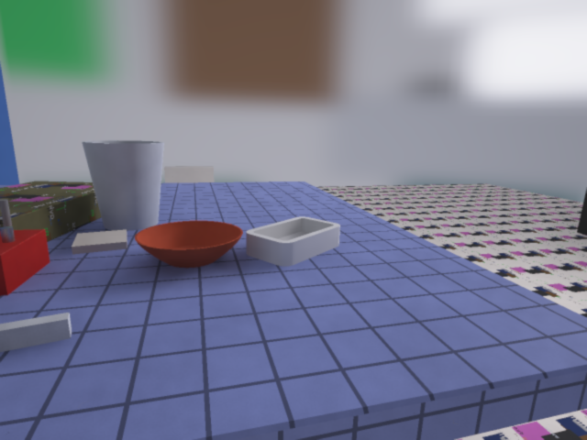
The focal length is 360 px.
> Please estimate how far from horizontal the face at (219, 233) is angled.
47°
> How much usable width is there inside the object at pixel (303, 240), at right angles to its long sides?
0.044 m
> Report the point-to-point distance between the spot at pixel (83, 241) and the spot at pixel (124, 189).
0.076 m
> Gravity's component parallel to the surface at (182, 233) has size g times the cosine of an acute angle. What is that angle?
44°
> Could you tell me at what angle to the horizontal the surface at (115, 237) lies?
1°
